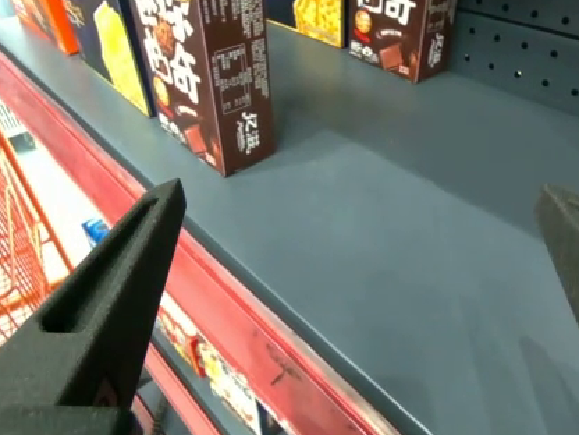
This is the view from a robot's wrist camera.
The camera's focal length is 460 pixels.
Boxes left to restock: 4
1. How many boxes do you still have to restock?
I still have 4 boxes to restock.
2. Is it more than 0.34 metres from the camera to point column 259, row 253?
no
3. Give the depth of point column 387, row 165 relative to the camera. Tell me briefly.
Maybe 0.314 metres.
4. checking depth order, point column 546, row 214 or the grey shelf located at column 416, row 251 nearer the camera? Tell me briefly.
Should be point column 546, row 214.
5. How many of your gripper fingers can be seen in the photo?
Two
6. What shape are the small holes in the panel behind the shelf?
The small holes in the panel are round.
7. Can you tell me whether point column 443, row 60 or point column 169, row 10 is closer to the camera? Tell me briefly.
Point column 169, row 10 sits closer.
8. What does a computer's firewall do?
A firewall filters network traffic to block unwanted connections.
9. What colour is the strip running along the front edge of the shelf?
Red
